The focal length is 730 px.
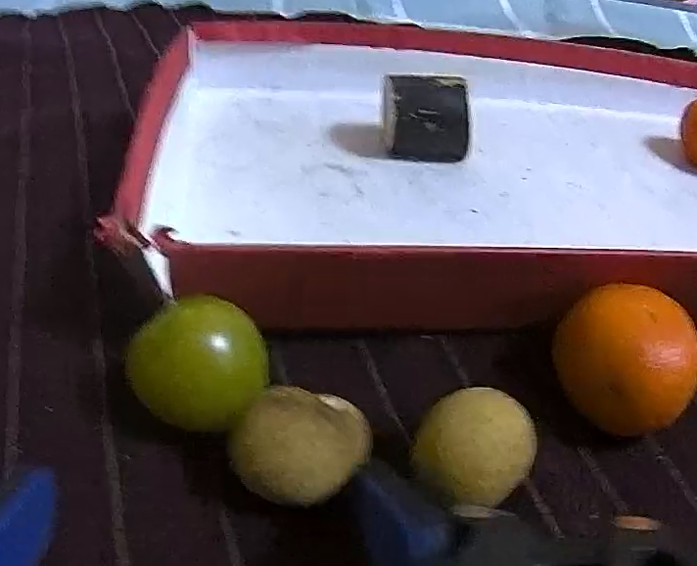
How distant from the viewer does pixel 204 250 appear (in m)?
0.179

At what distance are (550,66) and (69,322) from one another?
276mm

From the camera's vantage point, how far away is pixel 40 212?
0.834ft

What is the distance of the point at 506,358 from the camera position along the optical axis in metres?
0.209

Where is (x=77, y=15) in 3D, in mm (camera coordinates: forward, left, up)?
(449, 176, 183)

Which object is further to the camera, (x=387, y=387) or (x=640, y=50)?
(x=640, y=50)

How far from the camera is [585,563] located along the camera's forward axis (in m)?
0.089

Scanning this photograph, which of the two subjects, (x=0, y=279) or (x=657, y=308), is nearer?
(x=657, y=308)

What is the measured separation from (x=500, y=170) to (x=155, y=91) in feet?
0.470

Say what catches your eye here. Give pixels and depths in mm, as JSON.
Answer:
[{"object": "green round fruit", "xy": [198, 362], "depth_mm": 164}, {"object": "red tray", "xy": [504, 292], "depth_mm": 202}, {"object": "dark cut cylinder", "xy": [426, 117], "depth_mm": 290}]

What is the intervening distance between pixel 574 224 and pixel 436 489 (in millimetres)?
150

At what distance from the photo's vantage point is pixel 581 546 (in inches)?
3.69

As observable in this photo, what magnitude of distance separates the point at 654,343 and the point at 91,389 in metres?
0.148

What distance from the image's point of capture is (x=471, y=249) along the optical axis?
0.624ft

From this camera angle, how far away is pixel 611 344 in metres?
0.180

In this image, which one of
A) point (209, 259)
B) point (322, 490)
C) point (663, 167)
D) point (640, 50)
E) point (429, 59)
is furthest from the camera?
point (640, 50)

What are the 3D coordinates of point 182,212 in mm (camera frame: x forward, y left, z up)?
(250, 57, 25)

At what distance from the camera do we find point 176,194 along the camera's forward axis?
0.845ft
